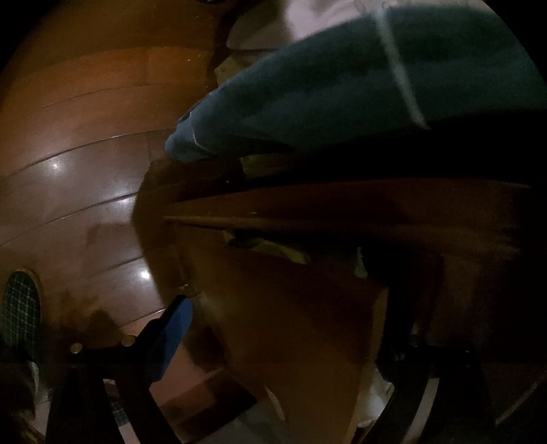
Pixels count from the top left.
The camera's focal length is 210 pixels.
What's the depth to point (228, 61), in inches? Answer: 12.7in.
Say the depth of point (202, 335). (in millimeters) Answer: 418mm.
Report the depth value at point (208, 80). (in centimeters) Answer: 36.7cm.
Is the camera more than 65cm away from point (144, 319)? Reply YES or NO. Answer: NO.
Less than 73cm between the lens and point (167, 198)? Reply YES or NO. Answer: YES.
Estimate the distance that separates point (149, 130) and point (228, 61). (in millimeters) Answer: 221mm.
